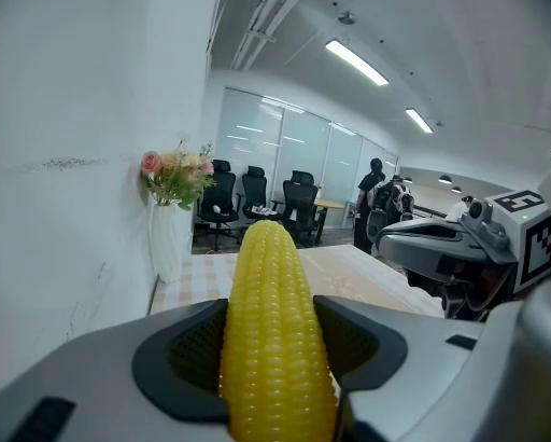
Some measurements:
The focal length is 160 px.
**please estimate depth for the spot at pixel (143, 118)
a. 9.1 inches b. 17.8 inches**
a.

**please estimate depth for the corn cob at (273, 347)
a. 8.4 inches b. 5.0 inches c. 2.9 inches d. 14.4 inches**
c.

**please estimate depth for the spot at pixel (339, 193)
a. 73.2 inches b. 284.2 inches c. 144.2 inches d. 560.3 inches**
c.

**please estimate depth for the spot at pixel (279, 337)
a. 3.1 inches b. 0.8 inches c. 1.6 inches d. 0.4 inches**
a.

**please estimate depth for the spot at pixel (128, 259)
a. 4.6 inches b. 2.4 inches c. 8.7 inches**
c.

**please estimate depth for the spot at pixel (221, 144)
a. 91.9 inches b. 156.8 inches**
a.

